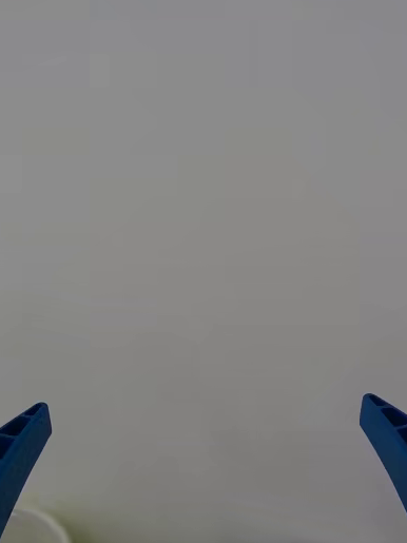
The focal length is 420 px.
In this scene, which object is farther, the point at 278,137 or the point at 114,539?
the point at 114,539

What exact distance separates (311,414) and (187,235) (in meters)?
0.142

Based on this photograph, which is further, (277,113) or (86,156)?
(86,156)

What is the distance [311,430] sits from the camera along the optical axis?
0.255 meters

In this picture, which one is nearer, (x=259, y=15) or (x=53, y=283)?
(x=259, y=15)

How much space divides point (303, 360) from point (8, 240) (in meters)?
0.249

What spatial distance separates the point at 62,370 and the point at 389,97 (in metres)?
0.293

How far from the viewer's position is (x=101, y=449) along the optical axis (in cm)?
32.0

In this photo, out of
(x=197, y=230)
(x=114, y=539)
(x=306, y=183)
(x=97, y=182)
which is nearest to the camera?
(x=306, y=183)

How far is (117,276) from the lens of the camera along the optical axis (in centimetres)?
30.5

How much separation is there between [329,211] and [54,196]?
0.205 m

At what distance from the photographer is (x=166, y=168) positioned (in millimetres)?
290

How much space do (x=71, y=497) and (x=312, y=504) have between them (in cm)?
20.7

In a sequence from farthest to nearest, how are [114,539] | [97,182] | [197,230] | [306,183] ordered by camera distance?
1. [114,539]
2. [97,182]
3. [197,230]
4. [306,183]

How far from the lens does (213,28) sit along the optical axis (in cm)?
27.4

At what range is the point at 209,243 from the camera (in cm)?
28.1

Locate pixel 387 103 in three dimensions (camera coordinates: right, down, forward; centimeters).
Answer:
(10.6, -9.7, 24.1)

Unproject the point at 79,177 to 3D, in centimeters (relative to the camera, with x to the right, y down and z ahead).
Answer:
(-9.3, -7.0, 31.4)

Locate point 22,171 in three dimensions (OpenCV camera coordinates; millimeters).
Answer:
(-143, -79, 331)

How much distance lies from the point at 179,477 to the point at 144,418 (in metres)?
0.051

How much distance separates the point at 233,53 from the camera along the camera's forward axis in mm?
271

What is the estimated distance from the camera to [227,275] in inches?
10.90

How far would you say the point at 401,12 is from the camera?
0.771 feet
